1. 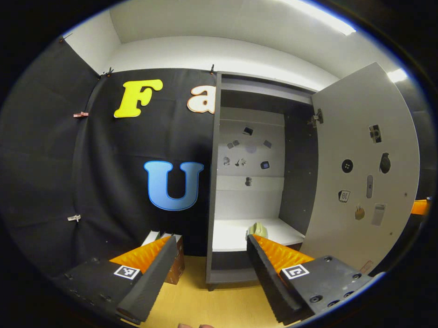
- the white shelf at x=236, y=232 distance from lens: 530 mm
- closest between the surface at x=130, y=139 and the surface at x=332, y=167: The surface at x=332, y=167
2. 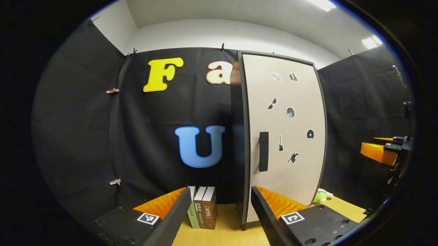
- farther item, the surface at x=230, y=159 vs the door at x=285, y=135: The surface at x=230, y=159
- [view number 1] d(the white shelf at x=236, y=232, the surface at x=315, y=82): 1516 mm
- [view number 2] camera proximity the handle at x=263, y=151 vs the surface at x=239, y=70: The handle at x=263, y=151
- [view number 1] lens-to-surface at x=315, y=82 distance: 969 mm
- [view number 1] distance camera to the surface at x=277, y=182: 713 mm
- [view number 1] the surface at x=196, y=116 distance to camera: 825 mm
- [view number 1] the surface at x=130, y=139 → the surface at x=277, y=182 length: 842 mm
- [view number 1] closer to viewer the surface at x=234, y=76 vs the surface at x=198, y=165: The surface at x=234, y=76
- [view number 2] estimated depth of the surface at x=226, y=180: 804 mm
